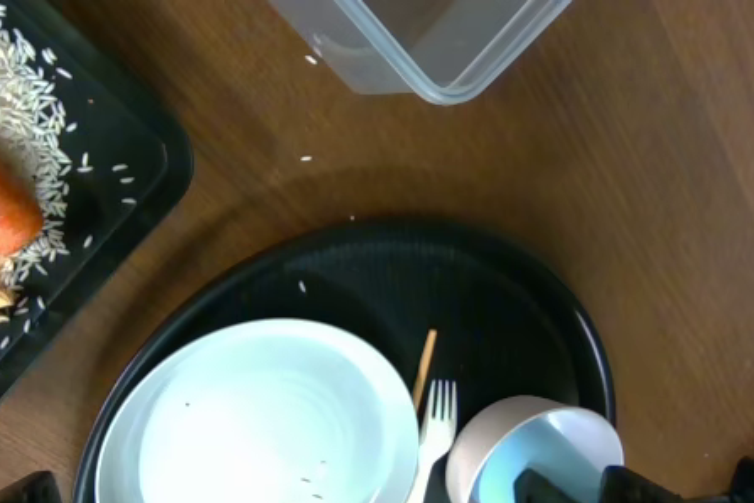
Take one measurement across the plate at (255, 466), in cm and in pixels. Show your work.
Real size ≈ 18.8 cm
Edge pixels: (98, 463), (415, 463)
Size in the image = 415 − 98 = 317 px
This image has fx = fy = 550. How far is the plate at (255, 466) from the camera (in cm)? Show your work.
Depth = focal length × real size ÷ size in the image = 550 × 18.8 ÷ 317 = 32.6 cm
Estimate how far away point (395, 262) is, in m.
0.325
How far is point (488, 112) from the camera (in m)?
0.323
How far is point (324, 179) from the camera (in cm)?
30.1
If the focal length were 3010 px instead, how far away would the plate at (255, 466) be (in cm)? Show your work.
Depth = focal length × real size ÷ size in the image = 3010 × 18.8 ÷ 317 = 178.5 cm
